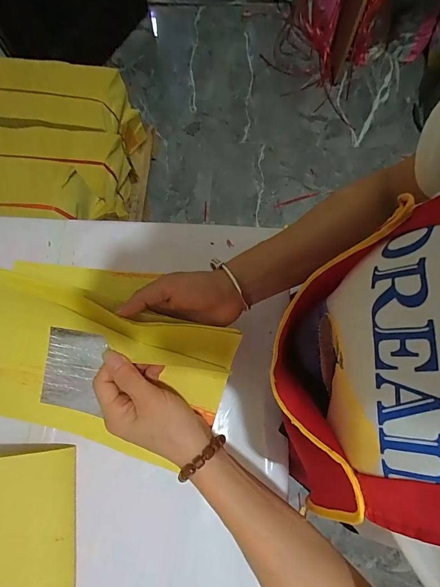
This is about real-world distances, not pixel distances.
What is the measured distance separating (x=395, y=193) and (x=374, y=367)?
7.25 inches

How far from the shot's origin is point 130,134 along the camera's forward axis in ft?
4.433

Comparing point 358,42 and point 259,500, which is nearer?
point 259,500

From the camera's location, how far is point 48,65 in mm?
1121

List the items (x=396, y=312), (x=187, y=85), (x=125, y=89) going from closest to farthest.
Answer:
(x=396, y=312) < (x=125, y=89) < (x=187, y=85)

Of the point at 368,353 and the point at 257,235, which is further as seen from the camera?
the point at 257,235

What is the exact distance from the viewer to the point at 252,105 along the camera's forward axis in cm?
172.1

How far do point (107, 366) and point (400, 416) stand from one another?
21.6 cm

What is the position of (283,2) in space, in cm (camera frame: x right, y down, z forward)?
(32.5, -150.8, 187.0)

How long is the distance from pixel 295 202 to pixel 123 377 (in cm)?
138.8

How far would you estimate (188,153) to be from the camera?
5.253ft

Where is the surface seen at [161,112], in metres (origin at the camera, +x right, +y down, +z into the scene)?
(-0.278, -0.842, 1.634)

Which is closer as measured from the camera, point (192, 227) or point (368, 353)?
point (368, 353)

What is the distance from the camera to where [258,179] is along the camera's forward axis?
5.119 ft

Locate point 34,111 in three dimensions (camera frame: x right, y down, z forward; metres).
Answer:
(-0.604, -0.590, 1.121)

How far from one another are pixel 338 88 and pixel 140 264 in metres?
1.699

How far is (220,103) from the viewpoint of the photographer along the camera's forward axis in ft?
5.598

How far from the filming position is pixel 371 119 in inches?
66.76

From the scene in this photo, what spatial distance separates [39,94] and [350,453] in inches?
53.37

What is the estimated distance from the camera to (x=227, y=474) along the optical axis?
0.269 m

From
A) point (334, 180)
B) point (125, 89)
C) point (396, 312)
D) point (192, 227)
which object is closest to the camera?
point (396, 312)

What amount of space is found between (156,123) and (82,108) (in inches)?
20.78

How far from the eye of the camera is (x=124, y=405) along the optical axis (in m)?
0.273
